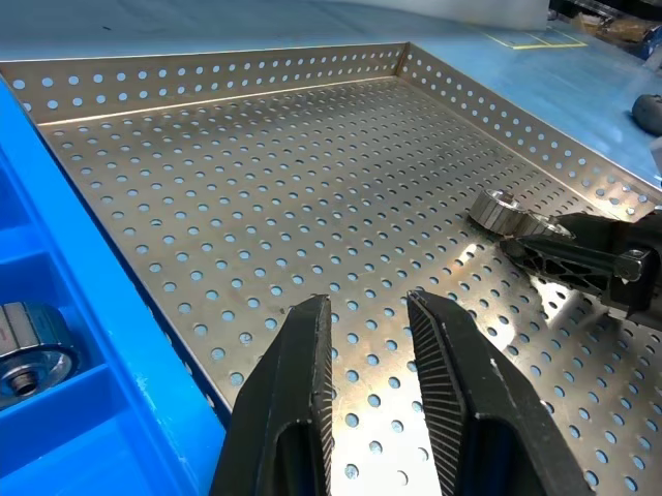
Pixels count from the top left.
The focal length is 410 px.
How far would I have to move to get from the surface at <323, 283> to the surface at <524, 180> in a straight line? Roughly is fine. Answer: about 0.24 meters
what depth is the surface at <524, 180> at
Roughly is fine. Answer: about 0.36 meters
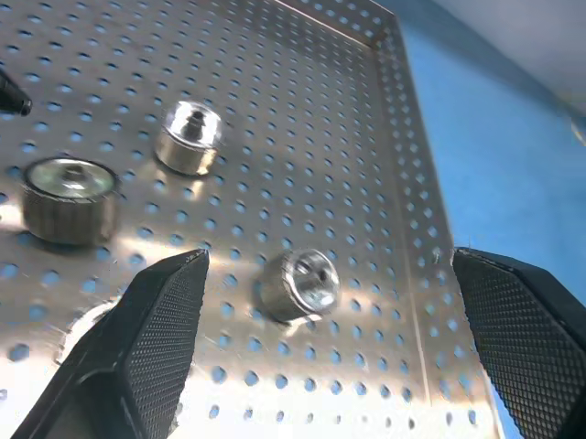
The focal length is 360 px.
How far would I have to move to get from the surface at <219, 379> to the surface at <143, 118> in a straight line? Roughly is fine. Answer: about 0.16 meters
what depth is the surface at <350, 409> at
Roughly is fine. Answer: about 0.20 meters
